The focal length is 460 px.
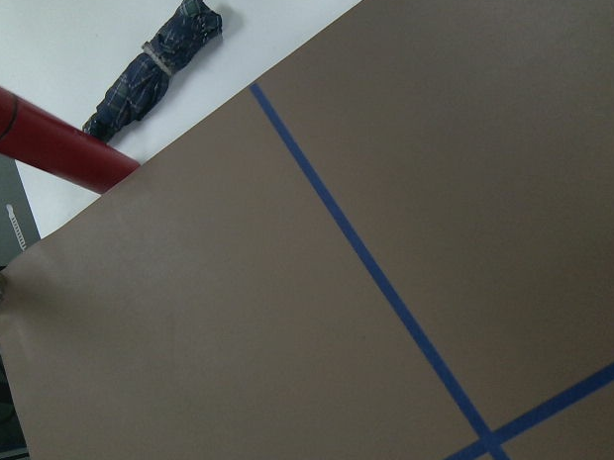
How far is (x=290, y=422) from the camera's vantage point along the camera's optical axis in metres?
0.40

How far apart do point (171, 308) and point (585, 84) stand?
0.43m

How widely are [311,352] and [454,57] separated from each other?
298 millimetres

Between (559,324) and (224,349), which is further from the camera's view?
(224,349)

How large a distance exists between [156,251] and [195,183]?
83 millimetres

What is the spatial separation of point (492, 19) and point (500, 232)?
0.20 m

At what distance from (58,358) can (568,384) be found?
0.49m

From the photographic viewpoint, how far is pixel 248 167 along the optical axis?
0.47 metres

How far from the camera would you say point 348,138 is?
0.44 meters

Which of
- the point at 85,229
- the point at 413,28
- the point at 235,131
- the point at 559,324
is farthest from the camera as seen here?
the point at 85,229

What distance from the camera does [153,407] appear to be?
44.7cm

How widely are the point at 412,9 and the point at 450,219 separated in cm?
22.0

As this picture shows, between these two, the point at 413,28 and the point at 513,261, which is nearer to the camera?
the point at 513,261

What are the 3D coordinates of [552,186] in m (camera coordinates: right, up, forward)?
(0.196, 0.035, 0.367)

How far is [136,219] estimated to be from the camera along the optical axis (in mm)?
509

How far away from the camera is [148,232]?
1.634 feet

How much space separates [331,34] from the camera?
48.0 centimetres

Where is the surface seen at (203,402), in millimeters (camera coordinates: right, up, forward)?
(-97, -161, 430)

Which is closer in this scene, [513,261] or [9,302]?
[513,261]

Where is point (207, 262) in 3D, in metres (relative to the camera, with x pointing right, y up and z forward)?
(-0.100, -0.033, 0.463)

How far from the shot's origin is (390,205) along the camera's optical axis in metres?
0.41

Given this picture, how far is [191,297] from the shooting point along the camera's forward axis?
1.509 feet

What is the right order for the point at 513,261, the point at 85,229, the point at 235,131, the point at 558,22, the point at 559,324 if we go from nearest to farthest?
1. the point at 559,324
2. the point at 513,261
3. the point at 558,22
4. the point at 235,131
5. the point at 85,229
